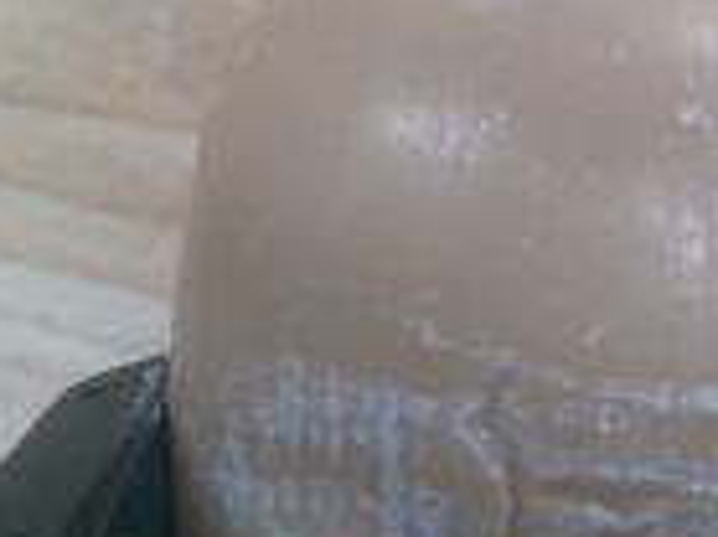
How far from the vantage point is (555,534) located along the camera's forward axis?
0.070 m

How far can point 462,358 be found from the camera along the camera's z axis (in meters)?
0.062

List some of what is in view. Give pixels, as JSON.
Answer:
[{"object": "pinkish soap bar", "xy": [544, 405]}]

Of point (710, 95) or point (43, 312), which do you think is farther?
point (43, 312)

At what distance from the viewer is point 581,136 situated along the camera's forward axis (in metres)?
0.061

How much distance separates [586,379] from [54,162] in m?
0.115

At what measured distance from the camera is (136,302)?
16.5 centimetres

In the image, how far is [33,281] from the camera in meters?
0.165

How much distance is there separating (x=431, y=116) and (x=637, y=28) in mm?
13

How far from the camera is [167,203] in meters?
0.161

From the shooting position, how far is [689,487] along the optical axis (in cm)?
6.9

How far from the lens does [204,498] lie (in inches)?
3.06

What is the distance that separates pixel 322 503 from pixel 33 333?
105 millimetres

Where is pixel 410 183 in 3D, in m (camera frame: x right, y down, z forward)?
(0.003, -0.004, 0.061)

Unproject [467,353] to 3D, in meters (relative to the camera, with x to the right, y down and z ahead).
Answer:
(0.006, 0.005, 0.061)
